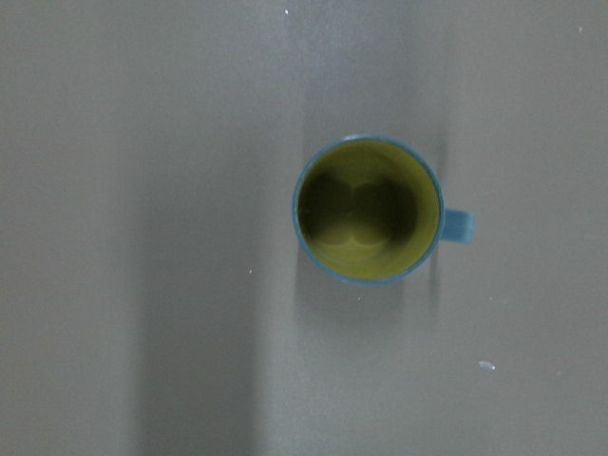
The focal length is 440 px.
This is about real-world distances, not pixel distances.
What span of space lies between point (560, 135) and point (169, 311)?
329 millimetres

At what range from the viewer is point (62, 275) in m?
0.336

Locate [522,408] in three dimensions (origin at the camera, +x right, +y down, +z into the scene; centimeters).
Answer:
(16.6, 13.9, 33.5)

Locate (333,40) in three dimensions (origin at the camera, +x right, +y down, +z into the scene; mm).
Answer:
(22, -143, 337)

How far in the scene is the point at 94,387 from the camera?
33.4 cm

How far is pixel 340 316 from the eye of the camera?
0.335m

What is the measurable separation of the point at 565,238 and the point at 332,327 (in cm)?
19.1

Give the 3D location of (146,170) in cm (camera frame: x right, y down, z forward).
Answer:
(-12.1, -4.3, 33.6)

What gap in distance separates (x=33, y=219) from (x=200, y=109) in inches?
6.05

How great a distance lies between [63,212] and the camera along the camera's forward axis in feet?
1.104

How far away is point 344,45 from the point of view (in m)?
0.337

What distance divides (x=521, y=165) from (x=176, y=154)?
0.867 ft

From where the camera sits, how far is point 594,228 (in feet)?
1.102

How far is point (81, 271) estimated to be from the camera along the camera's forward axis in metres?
0.336

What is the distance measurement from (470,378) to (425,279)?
8.3 centimetres

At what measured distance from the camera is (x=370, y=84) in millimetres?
337

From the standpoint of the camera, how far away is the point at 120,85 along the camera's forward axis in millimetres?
337

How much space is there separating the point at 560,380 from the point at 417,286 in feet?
0.429
